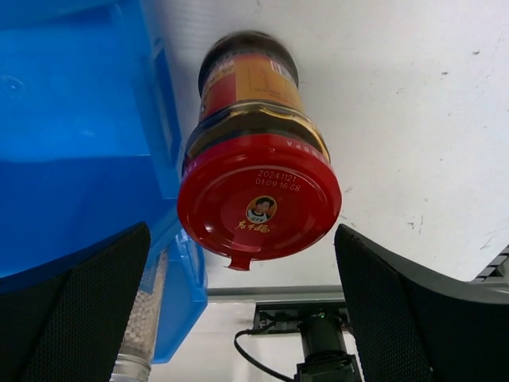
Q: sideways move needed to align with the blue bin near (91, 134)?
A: Left: 12.4cm.
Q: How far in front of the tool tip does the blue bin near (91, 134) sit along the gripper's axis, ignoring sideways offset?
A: 10.9cm.
